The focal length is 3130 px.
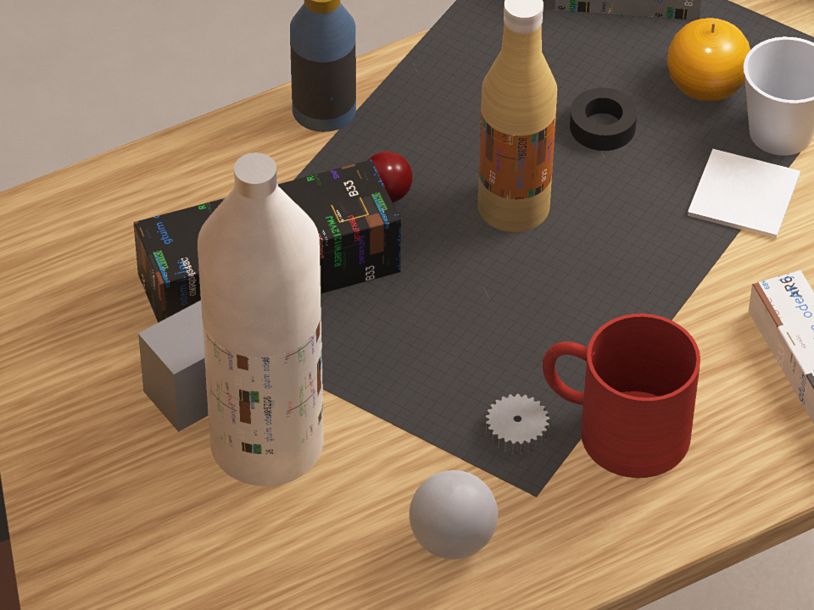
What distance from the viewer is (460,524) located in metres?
2.312

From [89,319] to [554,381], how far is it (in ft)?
1.253

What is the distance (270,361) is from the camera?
2289 millimetres

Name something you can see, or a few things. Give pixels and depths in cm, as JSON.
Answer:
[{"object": "bottle", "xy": [517, 125], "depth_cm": 247.8}, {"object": "ball", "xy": [393, 174], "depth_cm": 256.3}]

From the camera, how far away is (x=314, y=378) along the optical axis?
2339 mm

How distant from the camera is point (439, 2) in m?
3.909

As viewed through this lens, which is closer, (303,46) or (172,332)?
(172,332)

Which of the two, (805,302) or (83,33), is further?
(83,33)

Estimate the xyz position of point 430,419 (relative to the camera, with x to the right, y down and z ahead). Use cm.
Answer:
(1.8, 9.0, 244.5)

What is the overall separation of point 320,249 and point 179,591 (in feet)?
1.035

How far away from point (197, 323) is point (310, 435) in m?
0.127

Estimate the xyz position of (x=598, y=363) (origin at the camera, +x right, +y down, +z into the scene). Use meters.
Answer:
(0.147, 0.045, 2.410)

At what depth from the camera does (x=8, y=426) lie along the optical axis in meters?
2.439

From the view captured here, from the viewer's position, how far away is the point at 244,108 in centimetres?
266.5

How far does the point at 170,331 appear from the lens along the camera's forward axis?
2409mm

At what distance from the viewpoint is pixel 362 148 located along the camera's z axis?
2634mm

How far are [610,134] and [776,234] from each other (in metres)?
0.166
